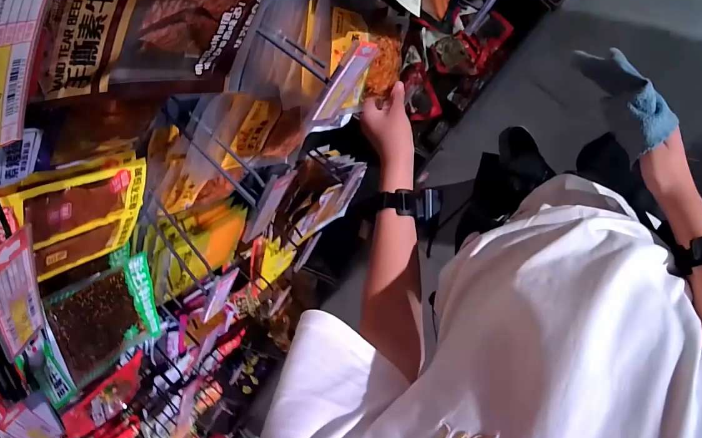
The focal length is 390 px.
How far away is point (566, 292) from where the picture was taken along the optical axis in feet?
0.842

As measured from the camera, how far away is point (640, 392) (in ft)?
0.579

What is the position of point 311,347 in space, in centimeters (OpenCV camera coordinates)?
(-3.6, 10.7, 31.1)

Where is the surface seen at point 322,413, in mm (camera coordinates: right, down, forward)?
(-26, 144, 261)

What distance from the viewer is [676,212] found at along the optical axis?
28.7cm

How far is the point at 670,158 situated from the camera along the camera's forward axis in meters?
0.279

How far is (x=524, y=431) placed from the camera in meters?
0.178

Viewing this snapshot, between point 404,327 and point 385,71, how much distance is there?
0.348 m

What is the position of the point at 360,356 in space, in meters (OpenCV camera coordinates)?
(0.006, 0.122, 0.329)

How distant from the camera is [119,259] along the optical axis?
591mm

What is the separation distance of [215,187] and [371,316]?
0.422 m

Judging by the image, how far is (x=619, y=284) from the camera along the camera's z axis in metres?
0.246

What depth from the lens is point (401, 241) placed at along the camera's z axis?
18.95 inches

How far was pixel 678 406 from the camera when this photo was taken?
0.154 meters

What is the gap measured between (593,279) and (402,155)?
0.321m

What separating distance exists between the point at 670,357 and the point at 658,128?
0.227 m
